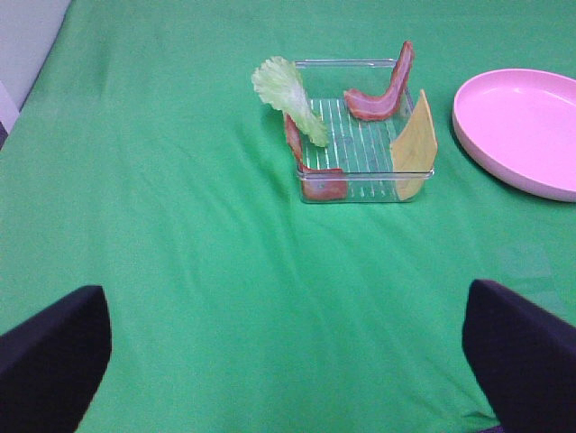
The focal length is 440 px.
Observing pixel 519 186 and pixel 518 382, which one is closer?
pixel 518 382

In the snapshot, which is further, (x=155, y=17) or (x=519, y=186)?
(x=155, y=17)

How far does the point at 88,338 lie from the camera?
0.358ft

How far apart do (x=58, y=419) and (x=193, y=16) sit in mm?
685

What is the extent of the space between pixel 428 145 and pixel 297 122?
0.443 ft

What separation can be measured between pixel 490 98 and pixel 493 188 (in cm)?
14.8

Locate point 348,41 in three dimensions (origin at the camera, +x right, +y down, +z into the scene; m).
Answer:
(0.088, -0.255, 0.643)

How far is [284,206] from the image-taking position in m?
0.456

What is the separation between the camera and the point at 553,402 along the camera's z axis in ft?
0.290

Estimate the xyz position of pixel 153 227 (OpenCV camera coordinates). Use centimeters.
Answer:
(-13.1, 1.1, 43.7)

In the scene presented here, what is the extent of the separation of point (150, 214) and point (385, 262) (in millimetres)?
235

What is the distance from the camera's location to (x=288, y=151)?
0.504 meters

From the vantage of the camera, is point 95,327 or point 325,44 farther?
point 325,44

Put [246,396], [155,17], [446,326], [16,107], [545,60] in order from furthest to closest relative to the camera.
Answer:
[155,17] → [545,60] → [16,107] → [446,326] → [246,396]

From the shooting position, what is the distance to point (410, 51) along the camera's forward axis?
19.71 inches

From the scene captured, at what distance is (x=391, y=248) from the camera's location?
428 mm

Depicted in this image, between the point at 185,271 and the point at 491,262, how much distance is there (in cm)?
28.4

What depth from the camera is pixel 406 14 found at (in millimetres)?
691

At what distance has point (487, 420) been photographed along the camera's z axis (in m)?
0.340

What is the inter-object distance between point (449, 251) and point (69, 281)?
1.144 feet

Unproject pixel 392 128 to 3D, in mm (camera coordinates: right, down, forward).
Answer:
(125, -106, 531)

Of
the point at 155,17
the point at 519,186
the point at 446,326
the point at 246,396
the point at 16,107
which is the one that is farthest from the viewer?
the point at 155,17

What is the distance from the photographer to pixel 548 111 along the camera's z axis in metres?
0.552
